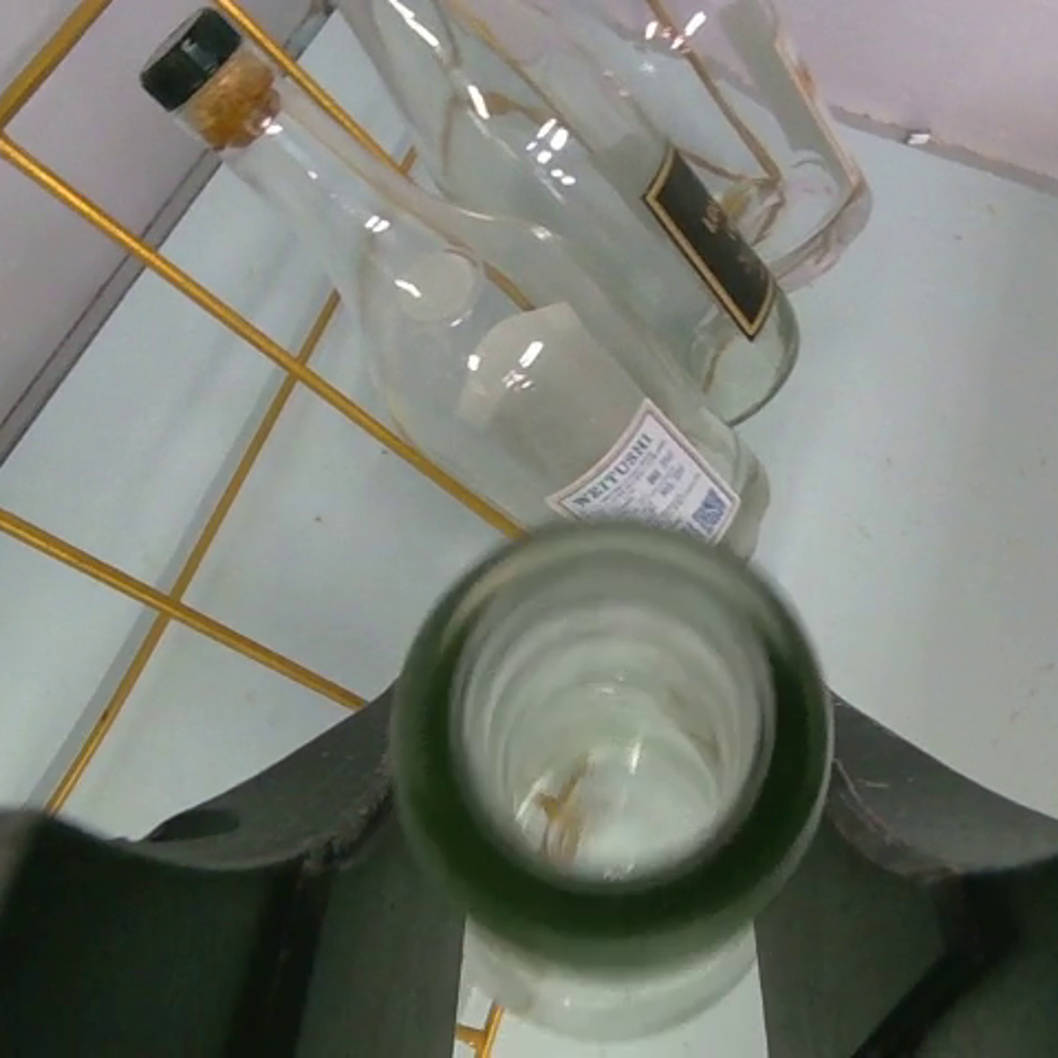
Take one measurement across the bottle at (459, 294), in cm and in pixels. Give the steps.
True size ≈ 6.9 cm
Endpoints: (373, 374), (532, 228)
Size in the image = √((532 − 373)² + (374 − 228)²) = 216 px
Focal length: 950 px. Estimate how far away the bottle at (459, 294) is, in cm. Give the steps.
Depth = focal length × true size ÷ size in the image = 950 × 6.9 ÷ 216 = 30.3 cm
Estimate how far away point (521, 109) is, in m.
0.330
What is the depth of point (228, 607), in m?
0.406
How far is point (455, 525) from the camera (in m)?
0.431
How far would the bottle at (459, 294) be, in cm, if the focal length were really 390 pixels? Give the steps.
Depth = focal length × true size ÷ size in the image = 390 × 6.9 ÷ 216 = 12.5 cm
